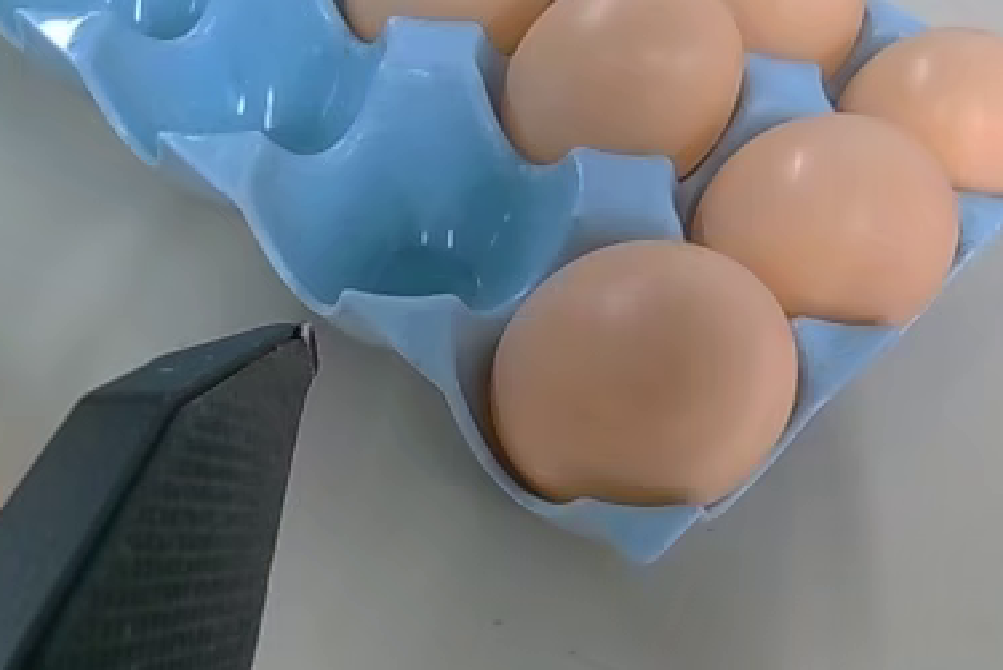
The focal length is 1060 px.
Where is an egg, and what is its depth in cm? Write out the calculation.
Location: (646, 367)
Edges: (492, 372), (796, 372)
Span in the image = 796 - 492 = 304 px
True span ≈ 4.2 cm
Depth = focal length * true span / span in the image = 1060 * 4.2 / 304 = 14.6 cm
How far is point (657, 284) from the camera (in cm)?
14.4
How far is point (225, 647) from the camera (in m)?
0.079
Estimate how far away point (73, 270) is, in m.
0.185
